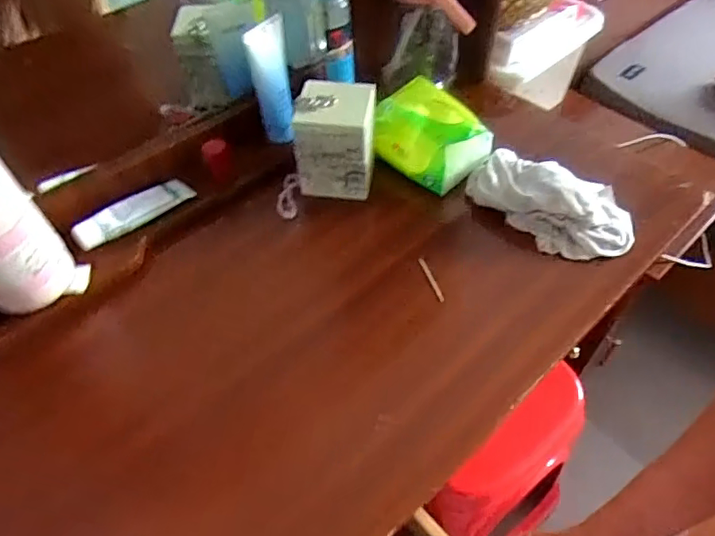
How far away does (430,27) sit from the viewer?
27.77 inches

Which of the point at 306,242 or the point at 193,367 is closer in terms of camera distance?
the point at 193,367

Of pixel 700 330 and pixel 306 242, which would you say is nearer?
pixel 306 242

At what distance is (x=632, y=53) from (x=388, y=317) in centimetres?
104.0

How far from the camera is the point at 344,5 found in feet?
1.962

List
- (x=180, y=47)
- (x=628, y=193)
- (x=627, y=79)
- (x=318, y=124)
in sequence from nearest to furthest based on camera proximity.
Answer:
(x=318, y=124)
(x=628, y=193)
(x=180, y=47)
(x=627, y=79)

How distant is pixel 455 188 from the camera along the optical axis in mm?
652

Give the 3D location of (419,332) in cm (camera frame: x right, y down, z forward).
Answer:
(6.3, 6.6, 52.9)

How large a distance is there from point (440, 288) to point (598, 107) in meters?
0.693

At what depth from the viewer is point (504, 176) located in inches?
23.91

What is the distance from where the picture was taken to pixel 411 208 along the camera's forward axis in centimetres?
63.5

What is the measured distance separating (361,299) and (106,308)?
25.8 centimetres

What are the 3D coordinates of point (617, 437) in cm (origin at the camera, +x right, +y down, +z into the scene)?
(72.7, 47.5, 144.5)

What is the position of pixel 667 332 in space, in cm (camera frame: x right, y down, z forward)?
(80.8, 16.9, 134.6)

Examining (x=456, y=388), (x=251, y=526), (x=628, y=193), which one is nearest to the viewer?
(x=251, y=526)

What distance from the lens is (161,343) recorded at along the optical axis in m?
0.520

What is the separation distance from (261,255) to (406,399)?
0.230 m

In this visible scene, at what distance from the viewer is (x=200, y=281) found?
1.839ft

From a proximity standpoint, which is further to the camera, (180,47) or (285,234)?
(180,47)

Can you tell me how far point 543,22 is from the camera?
82.2cm

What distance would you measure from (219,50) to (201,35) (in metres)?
0.042

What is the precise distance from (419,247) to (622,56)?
0.922m

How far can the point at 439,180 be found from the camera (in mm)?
646
